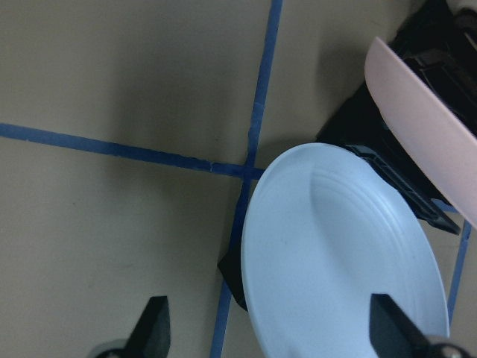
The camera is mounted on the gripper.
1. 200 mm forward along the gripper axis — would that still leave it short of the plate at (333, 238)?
No
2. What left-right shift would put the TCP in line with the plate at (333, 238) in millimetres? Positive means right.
+62
